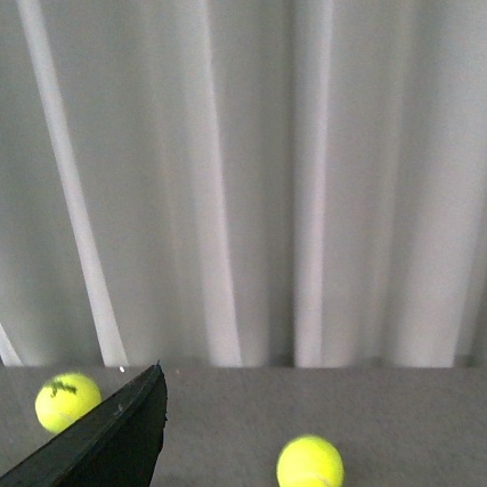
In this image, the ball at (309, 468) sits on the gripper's left.
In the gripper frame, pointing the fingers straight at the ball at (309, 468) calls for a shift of 11 mm to the left and 308 mm down.
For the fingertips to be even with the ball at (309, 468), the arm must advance 212 mm.
